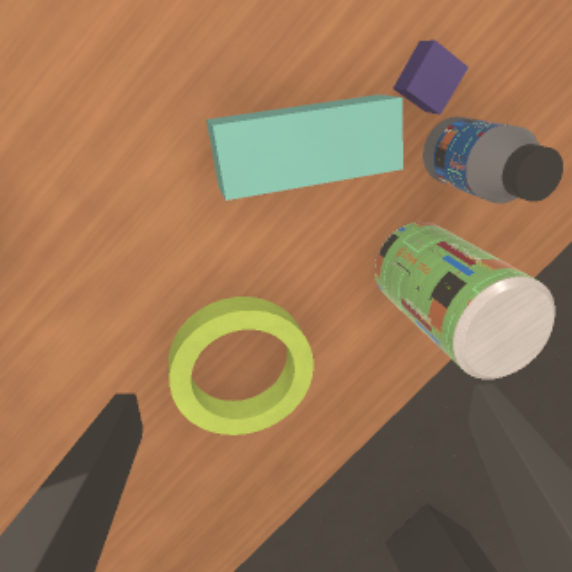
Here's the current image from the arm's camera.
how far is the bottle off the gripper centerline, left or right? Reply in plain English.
The left/right displacement of the bottle relative to the tool tip is 11.1 centimetres right.
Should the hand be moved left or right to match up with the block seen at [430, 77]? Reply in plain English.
In this image, the block seen at [430, 77] sits on the gripper's right.
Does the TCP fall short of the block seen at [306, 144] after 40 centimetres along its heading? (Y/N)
N
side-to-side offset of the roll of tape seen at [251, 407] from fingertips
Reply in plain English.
Seen from the wrist camera, the roll of tape is offset from the fingertips by 3.8 centimetres left.
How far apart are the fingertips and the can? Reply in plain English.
The gap from the gripper tips to the can is around 20.3 centimetres.
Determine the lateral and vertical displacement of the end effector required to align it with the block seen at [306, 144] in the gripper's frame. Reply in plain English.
To center the block seen at [306, 144] on the tool axis, the gripper moves 0.4 centimetres right and 1.3 centimetres up.
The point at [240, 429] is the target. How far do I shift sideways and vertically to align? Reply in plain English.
The alignment correction needed for the point at [240, 429] in the gripper's own frame is 4.5 centimetres left and 19.5 centimetres down.
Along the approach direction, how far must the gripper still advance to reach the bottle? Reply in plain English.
The forward offset of the bottle from the gripper's fingertips along the gripper's axis is 21.9 centimetres.
